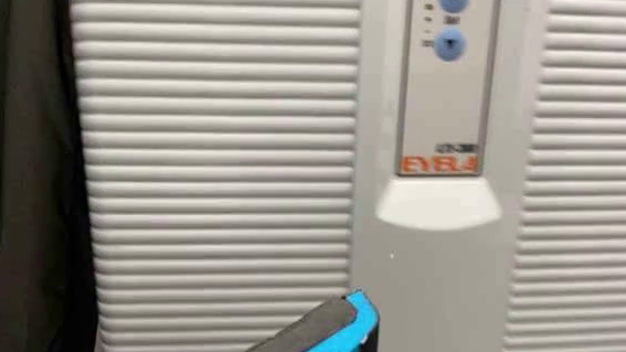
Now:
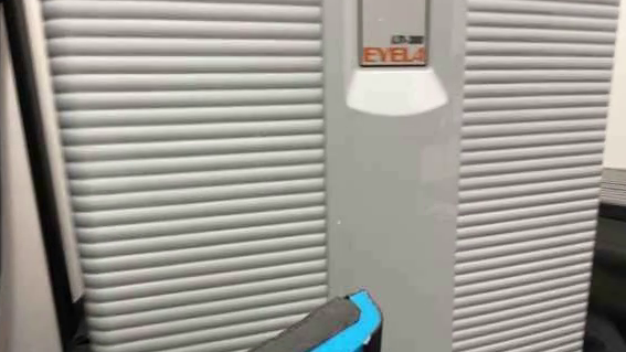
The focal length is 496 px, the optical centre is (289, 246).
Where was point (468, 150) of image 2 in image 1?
[527, 267]
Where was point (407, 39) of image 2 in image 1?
[457, 147]
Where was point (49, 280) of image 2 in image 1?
hidden
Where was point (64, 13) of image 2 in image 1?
[98, 126]
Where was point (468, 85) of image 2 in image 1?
[530, 198]
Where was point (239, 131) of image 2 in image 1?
[259, 238]
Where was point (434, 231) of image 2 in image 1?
out of view
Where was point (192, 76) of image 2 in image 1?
[215, 185]
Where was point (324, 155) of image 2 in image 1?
[349, 265]
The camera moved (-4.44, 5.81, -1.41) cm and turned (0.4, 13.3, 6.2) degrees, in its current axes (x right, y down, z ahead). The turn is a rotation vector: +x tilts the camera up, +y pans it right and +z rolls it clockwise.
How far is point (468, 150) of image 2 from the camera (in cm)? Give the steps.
Match in image 1: (527, 267)
Lens distortion: small
Without the rotation = (527, 267) rotated by (-0.4, -13.3, -6.2) degrees = (399, 251)
Shift in y = 251 − 150 = 101 px
Pixels from centre = 251 − 246 = 5 px
Depth = (focal length × move down − pixels from centre × move ahead) / shift = (496 × 5.81 − 5 × (-1.41)) / 101 = (2881.76 − (-7.05)) / 101 = 2888.81 / 101 = 28.6 cm
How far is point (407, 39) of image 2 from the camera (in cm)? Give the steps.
Match in image 1: (457, 147)
Lens distortion: small
Without the rotation = (457, 147) rotated by (-0.4, -13.3, -6.2) degrees = (325, 144)
Shift in y = 144 − 39 = 105 px
Pixels from centre = 144 − 246 = -102 px
Depth = (focal length × move down − pixels from centre × move ahead) / shift = (496 × 5.81 − (-102) × (-1.41)) / 105 = (2881.76 − 143.82) / 105 = 2737.94 / 105 = 26.1 cm
